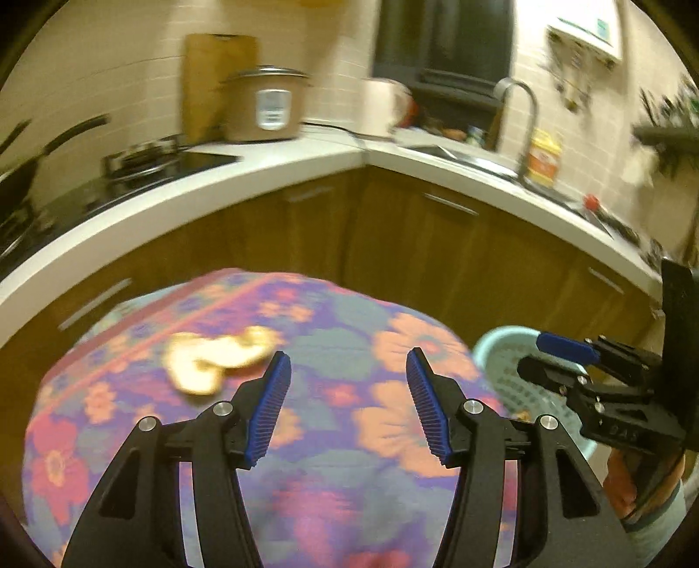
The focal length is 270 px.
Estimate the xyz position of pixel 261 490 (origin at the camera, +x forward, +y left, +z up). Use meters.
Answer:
(0.158, 0.068, -0.158)

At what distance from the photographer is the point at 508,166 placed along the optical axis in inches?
35.61

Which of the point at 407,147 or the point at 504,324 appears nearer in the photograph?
the point at 504,324

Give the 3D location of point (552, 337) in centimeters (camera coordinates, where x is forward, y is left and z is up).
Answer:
(17.4, -17.0, -4.0)

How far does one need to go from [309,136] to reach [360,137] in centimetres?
18.8

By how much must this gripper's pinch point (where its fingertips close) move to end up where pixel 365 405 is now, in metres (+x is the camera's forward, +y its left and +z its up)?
(0.098, -0.015, -0.071)

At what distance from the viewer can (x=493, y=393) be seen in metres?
0.243

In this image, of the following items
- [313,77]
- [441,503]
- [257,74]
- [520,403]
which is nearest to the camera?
[441,503]

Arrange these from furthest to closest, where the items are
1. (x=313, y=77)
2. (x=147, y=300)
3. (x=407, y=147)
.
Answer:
(x=313, y=77) > (x=407, y=147) > (x=147, y=300)

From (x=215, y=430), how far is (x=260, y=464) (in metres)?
0.154

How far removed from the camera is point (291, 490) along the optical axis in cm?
16.2

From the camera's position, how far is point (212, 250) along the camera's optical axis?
1.438 feet

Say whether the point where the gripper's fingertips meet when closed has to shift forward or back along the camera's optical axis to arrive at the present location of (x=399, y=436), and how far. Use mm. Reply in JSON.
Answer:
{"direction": "forward", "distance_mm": 76}

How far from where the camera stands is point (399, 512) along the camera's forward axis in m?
0.153

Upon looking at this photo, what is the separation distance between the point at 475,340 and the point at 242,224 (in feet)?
2.535

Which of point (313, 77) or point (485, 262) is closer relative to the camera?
point (485, 262)

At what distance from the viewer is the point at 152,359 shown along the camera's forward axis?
0.760 feet

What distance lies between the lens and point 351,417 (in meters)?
0.219

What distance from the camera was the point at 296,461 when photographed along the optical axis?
7.21 inches

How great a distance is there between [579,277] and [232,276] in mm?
795

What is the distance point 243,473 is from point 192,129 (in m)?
0.960

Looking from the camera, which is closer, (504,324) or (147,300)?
(147,300)

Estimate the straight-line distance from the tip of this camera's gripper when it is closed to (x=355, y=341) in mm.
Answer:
155

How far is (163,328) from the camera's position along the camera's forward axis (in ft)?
0.873

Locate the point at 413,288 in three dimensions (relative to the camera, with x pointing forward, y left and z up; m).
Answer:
(0.867, -0.213, 0.004)

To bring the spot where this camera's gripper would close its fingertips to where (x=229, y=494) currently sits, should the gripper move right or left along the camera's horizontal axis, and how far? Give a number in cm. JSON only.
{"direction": "left", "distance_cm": 2.8}

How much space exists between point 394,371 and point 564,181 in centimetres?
116.4
